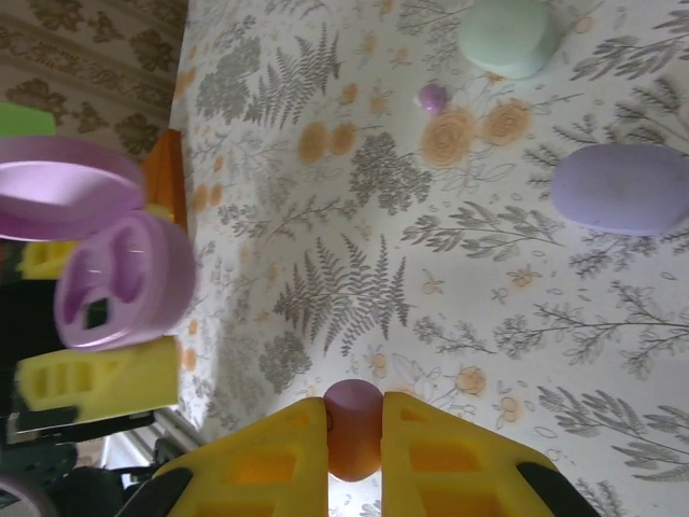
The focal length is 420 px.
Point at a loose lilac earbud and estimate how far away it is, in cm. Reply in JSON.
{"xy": [433, 97], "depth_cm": 28.7}
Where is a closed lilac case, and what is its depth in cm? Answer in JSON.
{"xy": [624, 189], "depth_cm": 18.9}
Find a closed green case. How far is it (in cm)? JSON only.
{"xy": [506, 32], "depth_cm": 24.0}
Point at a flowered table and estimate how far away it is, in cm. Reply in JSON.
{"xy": [355, 248], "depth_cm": 34.0}
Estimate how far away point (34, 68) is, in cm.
59.0
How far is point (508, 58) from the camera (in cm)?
23.9
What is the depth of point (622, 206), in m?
0.19
